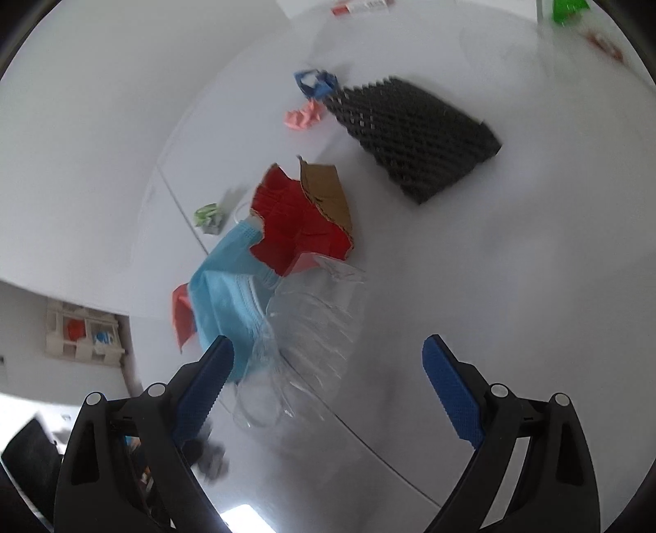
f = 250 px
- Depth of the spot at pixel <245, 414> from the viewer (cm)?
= 19.0
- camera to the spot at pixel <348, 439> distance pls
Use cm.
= 15.2
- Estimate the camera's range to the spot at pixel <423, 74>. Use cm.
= 21.0
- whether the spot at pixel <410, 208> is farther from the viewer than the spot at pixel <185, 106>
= No.
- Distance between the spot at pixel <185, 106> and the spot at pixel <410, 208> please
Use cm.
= 101.1
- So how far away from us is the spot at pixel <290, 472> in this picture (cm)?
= 15.9
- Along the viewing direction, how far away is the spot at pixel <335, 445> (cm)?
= 15.4
